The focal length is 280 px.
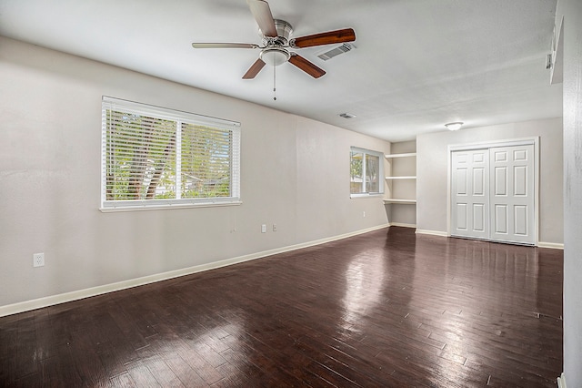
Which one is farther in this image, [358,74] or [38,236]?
[358,74]

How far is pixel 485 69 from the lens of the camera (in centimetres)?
325

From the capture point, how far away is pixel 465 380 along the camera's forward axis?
1702 millimetres

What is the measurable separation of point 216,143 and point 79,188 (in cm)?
179

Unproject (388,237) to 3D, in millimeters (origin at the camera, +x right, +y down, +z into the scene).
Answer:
(2307, 1019, 6605)

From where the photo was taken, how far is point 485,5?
2.13 meters

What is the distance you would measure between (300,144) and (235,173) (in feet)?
5.29

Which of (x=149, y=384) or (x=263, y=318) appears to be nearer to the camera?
(x=149, y=384)

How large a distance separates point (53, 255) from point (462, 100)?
5706 mm

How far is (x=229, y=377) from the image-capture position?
1729 millimetres

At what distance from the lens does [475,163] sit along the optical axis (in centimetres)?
624

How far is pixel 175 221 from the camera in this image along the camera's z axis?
3713 millimetres

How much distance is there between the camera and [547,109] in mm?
4789

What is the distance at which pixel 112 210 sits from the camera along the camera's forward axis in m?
3.18

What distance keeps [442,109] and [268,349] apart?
15.6 feet

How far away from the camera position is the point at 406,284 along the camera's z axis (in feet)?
11.0

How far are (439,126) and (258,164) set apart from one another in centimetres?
418

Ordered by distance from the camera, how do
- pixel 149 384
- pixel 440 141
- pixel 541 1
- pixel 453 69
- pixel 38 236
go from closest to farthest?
1. pixel 149 384
2. pixel 541 1
3. pixel 38 236
4. pixel 453 69
5. pixel 440 141

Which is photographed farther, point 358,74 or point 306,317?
point 358,74

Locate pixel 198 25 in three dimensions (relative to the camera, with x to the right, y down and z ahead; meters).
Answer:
(-0.80, -1.45, 2.42)

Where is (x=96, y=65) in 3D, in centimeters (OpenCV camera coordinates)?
(-214, -142, 309)

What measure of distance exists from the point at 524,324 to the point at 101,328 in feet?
11.8

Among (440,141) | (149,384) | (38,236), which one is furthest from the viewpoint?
(440,141)
